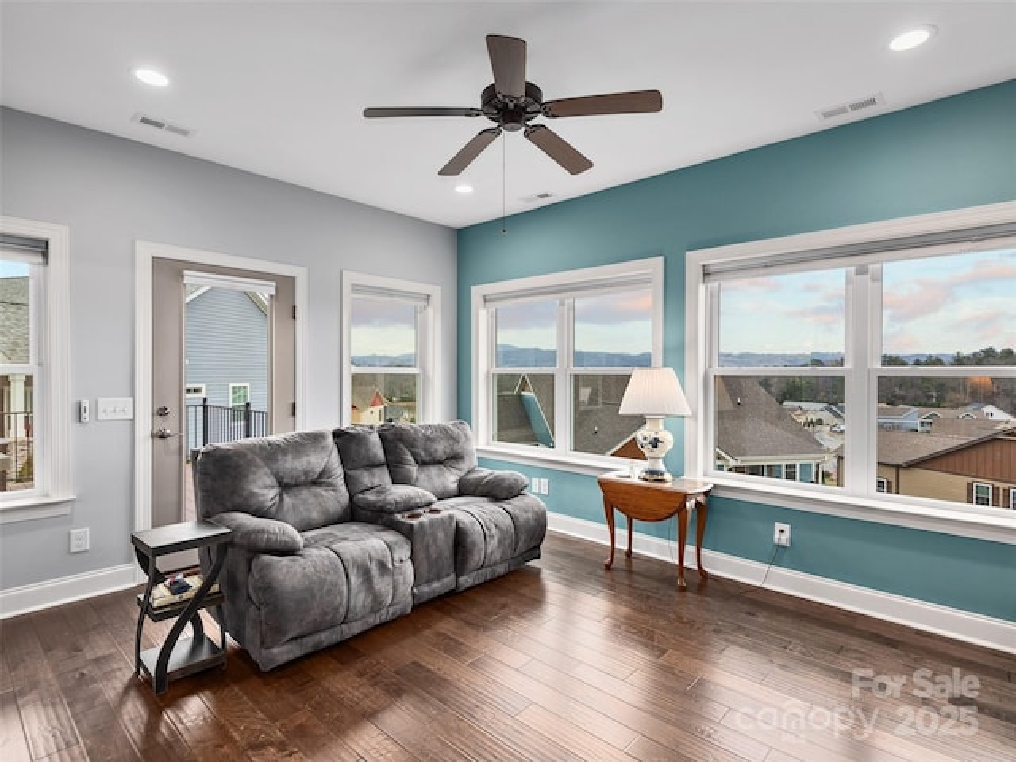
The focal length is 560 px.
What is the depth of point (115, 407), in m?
3.361
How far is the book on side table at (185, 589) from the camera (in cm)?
244.1
